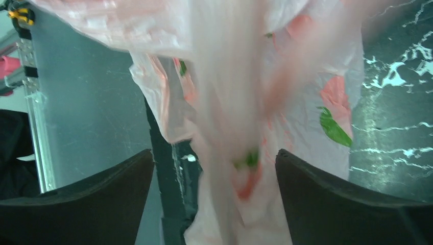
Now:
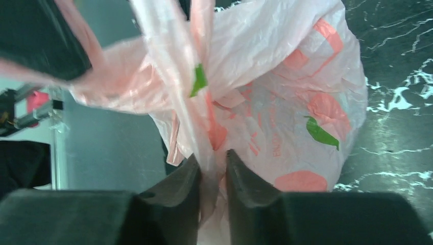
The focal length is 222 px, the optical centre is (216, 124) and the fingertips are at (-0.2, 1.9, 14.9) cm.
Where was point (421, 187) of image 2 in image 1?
[404, 163]
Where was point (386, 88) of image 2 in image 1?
[382, 63]
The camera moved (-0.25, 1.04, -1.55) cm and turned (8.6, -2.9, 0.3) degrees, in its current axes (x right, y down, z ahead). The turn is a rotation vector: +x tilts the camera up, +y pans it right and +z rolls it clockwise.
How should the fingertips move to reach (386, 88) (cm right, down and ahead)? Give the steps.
Match in image 1: (382, 63)
Lens distortion: small
Corrected for the turn = (382, 63) rotated by (-8.6, 2.9, -0.3) degrees = (395, 95)
Parallax in x = 395 - 386 = 9 px, too small to triangulate
Depth by eye ≈ 27.8 cm
Right of the camera ≈ 21.6 cm
Down from the camera ≈ -4.6 cm
Offset = (right, down, depth) - fingertips = (21.6, -4.6, 27.8) - (-0.2, 1.9, 14.9) = (21.8, -6.5, 12.9) cm
Between the fingers? no
